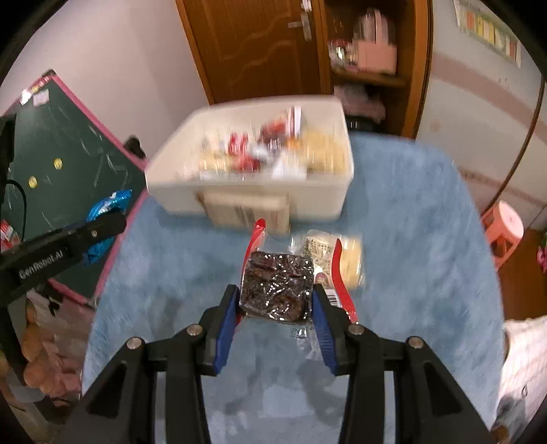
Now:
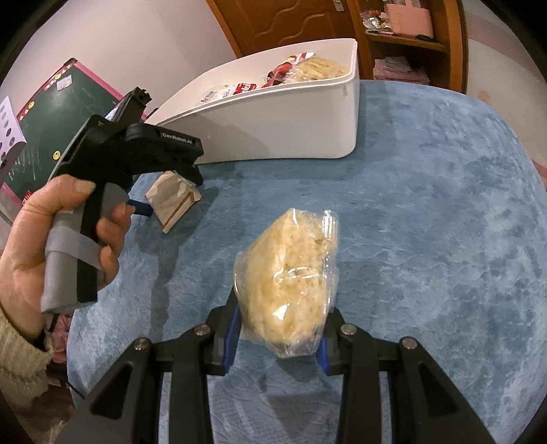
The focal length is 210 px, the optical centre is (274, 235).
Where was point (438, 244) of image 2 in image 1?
[398, 274]
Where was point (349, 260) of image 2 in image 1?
[348, 290]
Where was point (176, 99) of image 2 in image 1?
[174, 145]
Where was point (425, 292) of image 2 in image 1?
[393, 302]
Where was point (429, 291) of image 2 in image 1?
[395, 301]
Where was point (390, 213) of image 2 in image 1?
[368, 258]
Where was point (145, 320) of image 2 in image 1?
hidden
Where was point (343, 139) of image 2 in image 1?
[336, 208]
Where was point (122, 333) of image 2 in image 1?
hidden
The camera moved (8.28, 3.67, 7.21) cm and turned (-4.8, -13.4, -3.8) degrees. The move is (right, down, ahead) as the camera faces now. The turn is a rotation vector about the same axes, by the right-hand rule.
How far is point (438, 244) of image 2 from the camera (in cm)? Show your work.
In image 1: (398, 274)
Lens distortion: too large to triangulate
Depth ≈ 11.8 cm
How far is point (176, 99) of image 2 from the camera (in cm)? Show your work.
In image 1: (174, 145)
Lens distortion: too large to triangulate
Depth ≈ 29.7 cm
